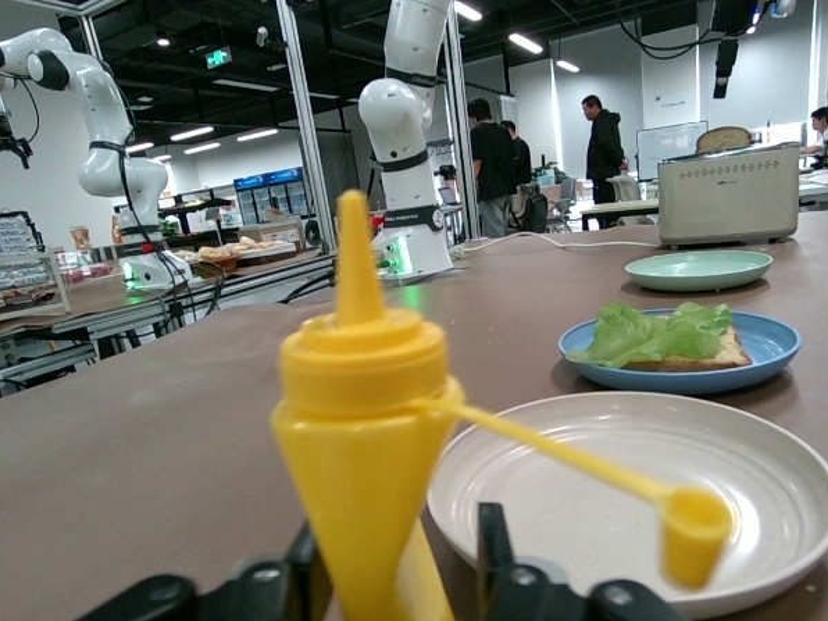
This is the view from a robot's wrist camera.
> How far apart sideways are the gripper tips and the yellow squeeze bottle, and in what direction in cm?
0.6 cm left
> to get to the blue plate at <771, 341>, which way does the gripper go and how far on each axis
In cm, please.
30.0 cm right / 1.9 cm up / 30.7 cm forward
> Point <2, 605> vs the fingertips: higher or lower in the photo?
Lower
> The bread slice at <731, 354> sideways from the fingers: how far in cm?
24.2 cm right
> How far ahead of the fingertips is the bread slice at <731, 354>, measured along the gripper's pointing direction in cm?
Around 26.6 cm
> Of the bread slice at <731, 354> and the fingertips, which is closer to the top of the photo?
The bread slice at <731, 354>
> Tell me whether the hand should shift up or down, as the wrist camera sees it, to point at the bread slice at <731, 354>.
Up
